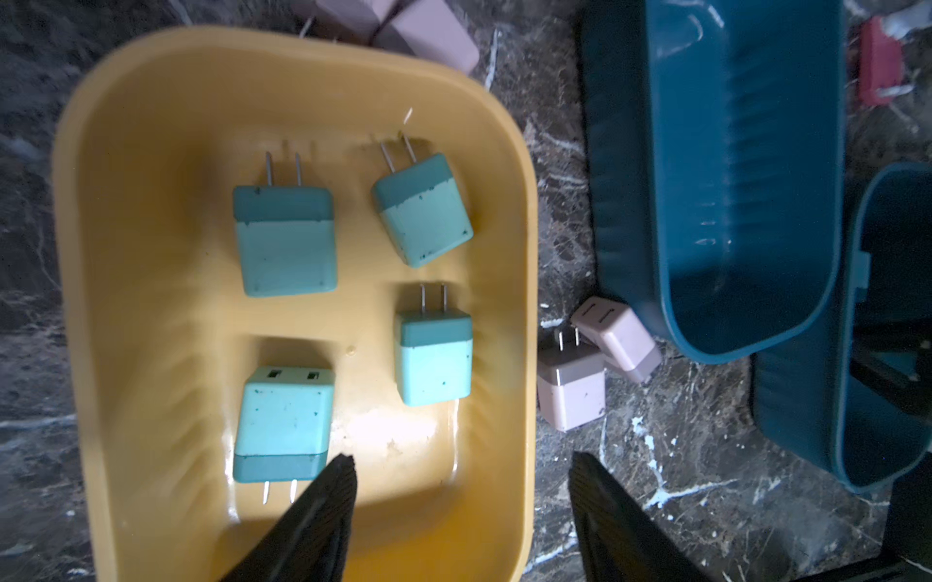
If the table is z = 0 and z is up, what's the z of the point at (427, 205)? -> 1in.
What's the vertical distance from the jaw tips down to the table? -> 4in.
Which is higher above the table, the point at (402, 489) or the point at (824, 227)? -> The point at (824, 227).
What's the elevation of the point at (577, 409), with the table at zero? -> 1in.
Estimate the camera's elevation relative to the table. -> 8in.
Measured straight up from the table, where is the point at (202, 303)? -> 0in.
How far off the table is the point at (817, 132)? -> 2in.
